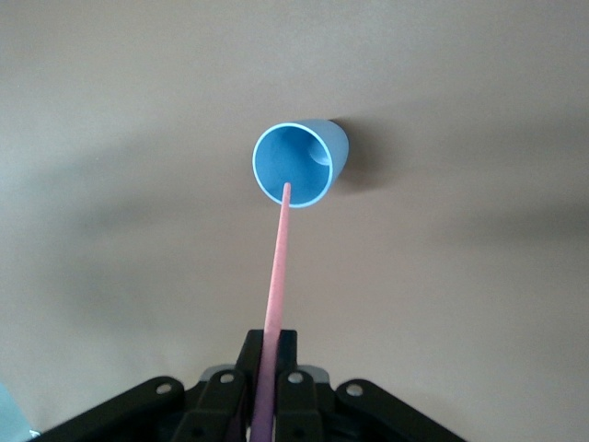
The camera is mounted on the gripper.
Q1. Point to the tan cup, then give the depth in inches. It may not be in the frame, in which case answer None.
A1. None

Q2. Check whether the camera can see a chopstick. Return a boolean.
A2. True

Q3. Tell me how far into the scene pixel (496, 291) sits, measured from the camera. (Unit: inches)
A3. 15.9 inches

